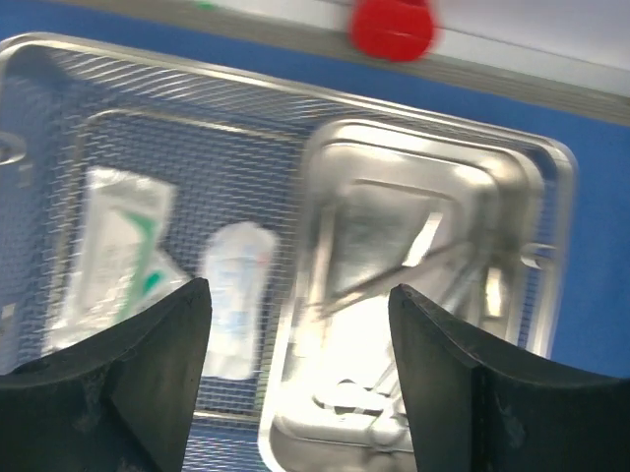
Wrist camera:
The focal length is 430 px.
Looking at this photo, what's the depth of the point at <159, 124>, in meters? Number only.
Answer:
0.302
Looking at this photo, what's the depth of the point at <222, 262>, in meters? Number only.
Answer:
0.297
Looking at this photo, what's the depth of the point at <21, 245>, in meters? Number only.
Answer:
0.288
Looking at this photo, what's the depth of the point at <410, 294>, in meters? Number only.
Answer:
0.128
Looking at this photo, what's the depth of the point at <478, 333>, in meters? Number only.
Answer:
0.096
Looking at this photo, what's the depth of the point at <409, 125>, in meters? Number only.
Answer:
0.293
